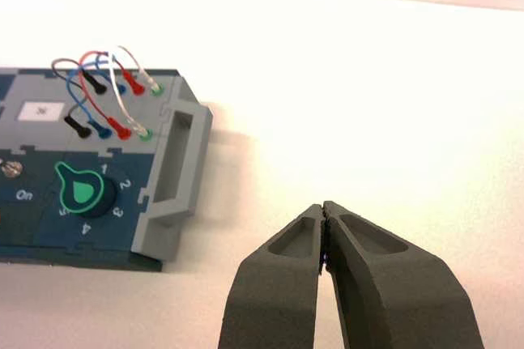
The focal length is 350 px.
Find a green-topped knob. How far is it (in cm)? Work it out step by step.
Pixel: (89, 190)
Endpoints: (62, 186), (114, 201)
Size in pixels = √((114 - 62)² + (201 - 186)²) = 54 px
True size ≈ 5.0 cm
Depth = focal length × true size / size in pixels = 350 × 5.0 / 54 = 32.4 cm
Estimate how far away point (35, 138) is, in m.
0.373
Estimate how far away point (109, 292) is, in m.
0.383
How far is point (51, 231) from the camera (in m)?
0.327
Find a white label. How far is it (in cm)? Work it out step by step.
Pixel: (41, 112)
Endpoints: (20, 111), (61, 111)
Size in pixels = 61 - 20 = 41 px
True size ≈ 4.8 cm
Depth = focal length × true size / size in pixels = 350 × 4.8 / 41 = 41.0 cm
